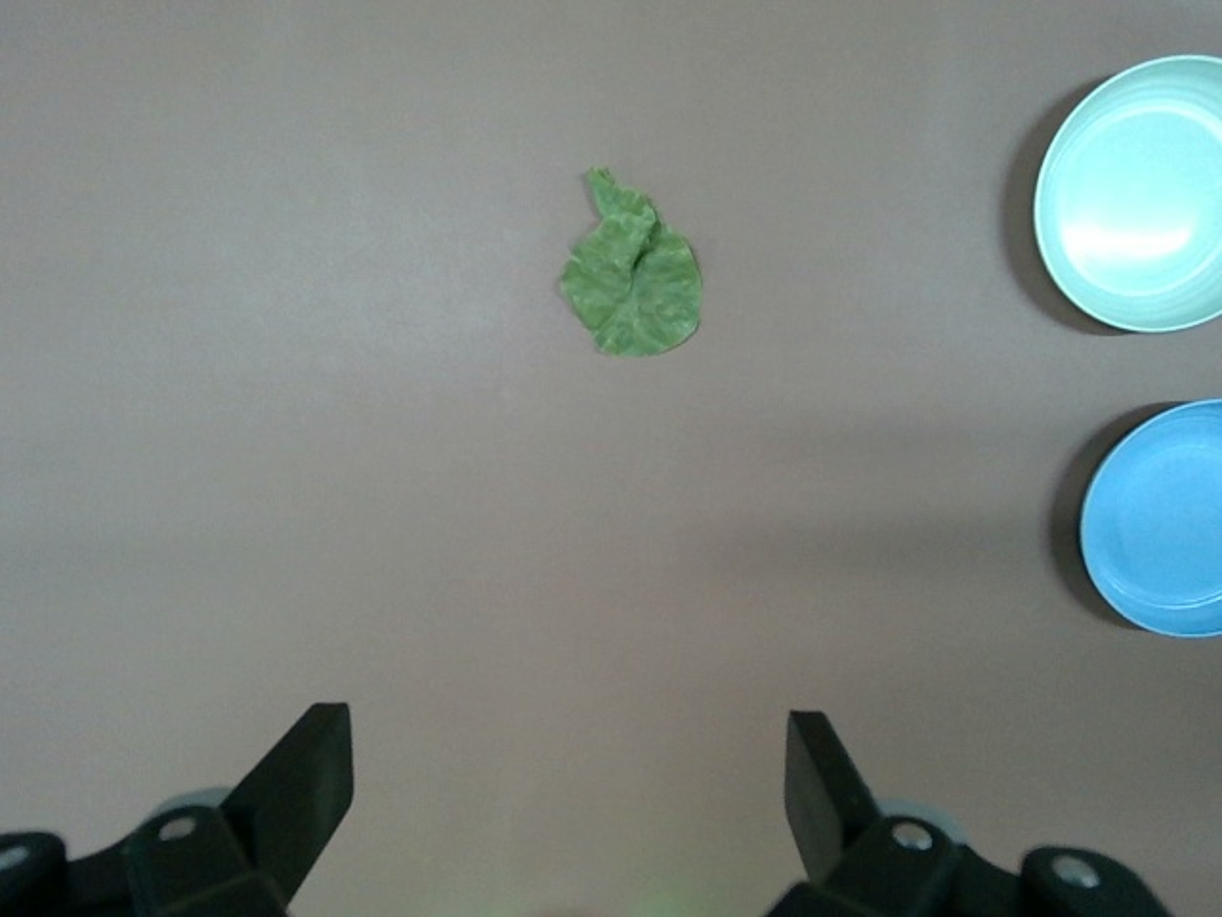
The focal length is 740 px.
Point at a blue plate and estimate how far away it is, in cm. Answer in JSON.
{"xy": [1152, 511], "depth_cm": 61.1}
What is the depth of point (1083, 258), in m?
0.58
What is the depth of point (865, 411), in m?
0.61
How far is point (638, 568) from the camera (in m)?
0.64
